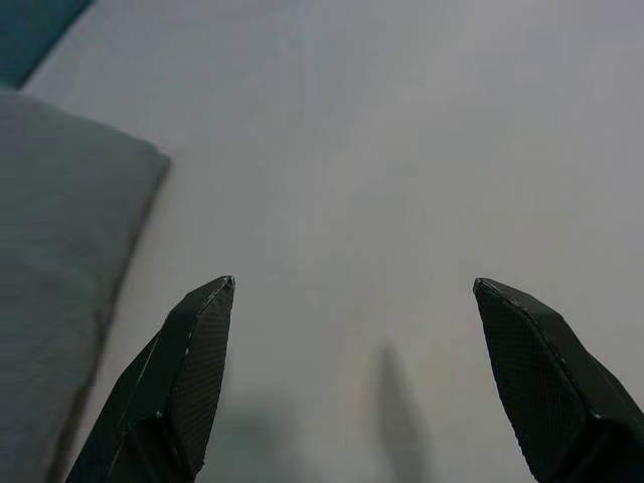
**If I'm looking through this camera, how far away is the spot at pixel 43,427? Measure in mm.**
189mm.

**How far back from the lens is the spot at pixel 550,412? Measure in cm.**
7.4cm.

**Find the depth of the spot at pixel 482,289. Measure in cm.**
10.5cm.

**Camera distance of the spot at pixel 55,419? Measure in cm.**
19.4cm.

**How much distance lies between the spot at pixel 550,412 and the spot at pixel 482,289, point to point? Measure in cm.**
3.6cm.

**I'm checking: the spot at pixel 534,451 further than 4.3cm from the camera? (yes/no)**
Yes.

